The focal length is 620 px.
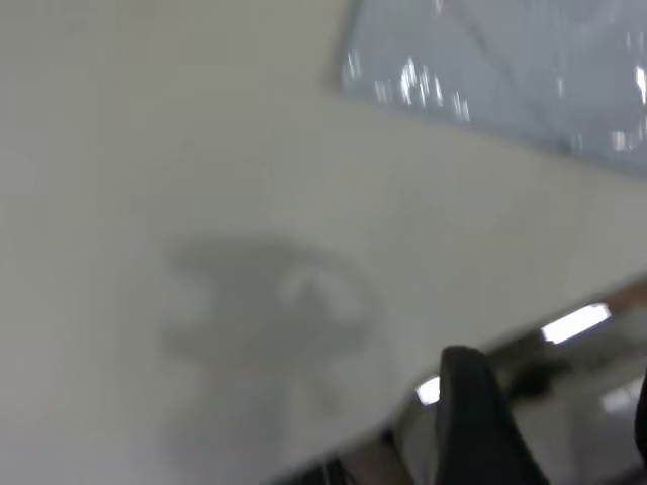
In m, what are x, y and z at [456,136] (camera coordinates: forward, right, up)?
(0.540, 0.110, 0.098)

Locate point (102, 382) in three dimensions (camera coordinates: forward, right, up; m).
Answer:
(0.507, -0.185, -0.108)

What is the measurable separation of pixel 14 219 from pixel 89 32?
0.535 feet

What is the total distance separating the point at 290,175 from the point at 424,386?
216 millimetres

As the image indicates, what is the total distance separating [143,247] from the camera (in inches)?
20.11

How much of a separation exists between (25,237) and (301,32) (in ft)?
0.92

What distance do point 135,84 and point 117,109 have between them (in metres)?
0.03

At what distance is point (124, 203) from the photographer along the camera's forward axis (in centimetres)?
50.9

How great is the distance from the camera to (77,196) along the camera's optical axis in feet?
1.66

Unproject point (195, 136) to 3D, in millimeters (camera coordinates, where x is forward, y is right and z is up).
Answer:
(516, -112, 94)

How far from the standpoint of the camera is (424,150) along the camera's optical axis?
0.54 metres

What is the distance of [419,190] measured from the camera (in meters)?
0.54

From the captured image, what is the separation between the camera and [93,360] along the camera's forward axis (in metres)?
0.51

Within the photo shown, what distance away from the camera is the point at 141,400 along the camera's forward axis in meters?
0.51

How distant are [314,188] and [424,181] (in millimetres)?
95

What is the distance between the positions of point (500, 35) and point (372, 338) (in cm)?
28.6

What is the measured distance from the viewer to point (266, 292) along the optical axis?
52.2cm

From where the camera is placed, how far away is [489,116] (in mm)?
542
